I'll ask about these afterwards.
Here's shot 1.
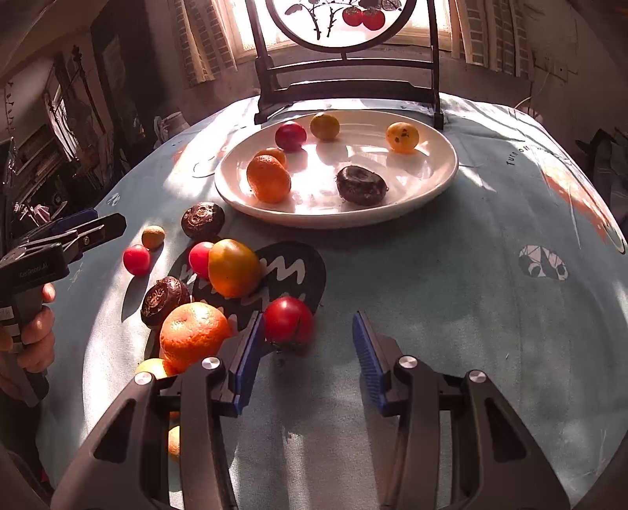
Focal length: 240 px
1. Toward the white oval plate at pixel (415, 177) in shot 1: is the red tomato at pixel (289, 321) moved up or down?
Up.
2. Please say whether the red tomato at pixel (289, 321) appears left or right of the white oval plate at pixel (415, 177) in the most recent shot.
Left.
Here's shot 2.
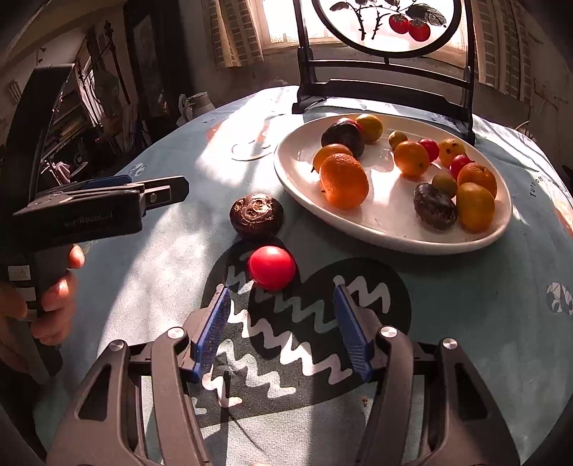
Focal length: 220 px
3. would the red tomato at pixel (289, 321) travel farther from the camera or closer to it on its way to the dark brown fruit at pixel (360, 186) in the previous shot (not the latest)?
Farther.
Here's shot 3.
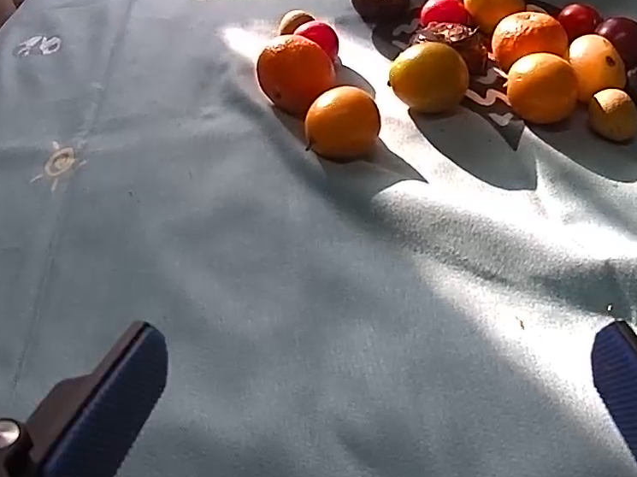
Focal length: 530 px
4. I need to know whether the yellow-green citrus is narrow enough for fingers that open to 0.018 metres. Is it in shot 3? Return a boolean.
False
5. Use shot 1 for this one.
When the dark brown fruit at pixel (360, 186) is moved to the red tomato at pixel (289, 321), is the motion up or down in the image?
Down.
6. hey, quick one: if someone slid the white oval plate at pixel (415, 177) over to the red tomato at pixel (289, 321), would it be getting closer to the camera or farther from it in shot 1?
Closer.
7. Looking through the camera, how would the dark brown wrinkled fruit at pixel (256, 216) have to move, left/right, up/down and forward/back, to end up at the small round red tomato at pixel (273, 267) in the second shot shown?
0.015 metres to the right, 0.035 metres down, 0.035 metres back.
